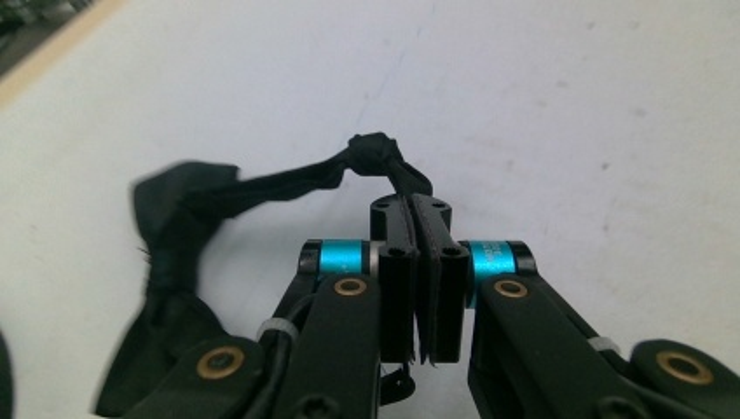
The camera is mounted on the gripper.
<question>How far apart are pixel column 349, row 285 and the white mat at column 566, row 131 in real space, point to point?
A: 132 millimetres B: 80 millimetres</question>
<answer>A</answer>
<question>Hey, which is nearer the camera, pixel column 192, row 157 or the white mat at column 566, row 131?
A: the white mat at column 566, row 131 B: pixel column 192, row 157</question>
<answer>A</answer>
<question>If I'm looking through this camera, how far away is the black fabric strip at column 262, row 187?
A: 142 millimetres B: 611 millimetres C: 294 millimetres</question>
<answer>A</answer>
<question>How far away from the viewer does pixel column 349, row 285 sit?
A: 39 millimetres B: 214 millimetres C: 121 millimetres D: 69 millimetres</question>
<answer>D</answer>
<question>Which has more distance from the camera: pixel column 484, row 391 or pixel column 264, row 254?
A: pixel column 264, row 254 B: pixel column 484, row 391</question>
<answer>A</answer>
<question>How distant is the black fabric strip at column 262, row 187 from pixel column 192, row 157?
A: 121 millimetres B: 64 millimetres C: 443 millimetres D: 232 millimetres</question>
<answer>B</answer>
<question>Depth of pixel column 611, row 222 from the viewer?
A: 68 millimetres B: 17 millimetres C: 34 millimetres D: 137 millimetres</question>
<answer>D</answer>
